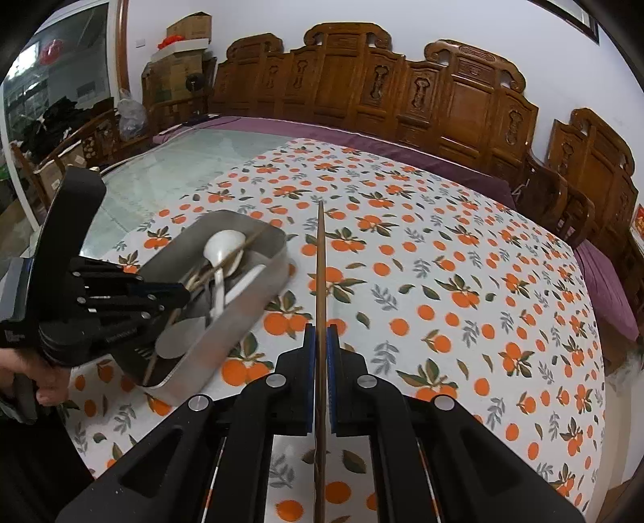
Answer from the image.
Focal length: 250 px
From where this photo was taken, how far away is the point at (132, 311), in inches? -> 5
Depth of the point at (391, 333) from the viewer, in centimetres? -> 24
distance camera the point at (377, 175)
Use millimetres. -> 496
